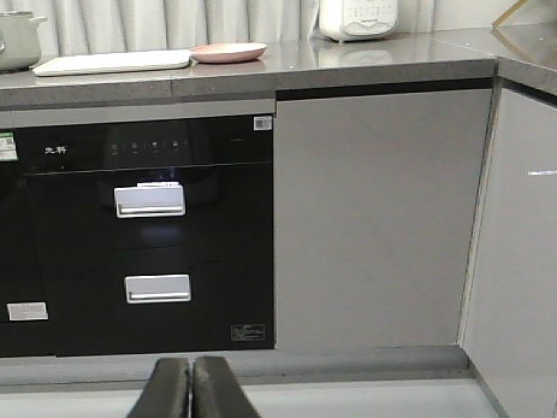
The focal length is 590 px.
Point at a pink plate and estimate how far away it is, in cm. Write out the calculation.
Position in the image: (205, 54)
Endpoints: (190, 54), (262, 52)
Apparent size = sqrt((262 - 190)**2 + (54 - 52)**2) = 72 px
True size ~ 17.5 cm
Distance = focal length * true size / apparent size = 590 * 17.5 / 72 = 143.4 cm
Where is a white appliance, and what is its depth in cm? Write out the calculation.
Position in the image: (359, 11)
Endpoints: (319, 12), (397, 12)
Apparent size = 397 - 319 = 78 px
True size ~ 21.5 cm
Distance = focal length * true size / apparent size = 590 * 21.5 / 78 = 162.6 cm
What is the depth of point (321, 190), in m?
1.38
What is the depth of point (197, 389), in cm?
10.1
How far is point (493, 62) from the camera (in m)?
1.23
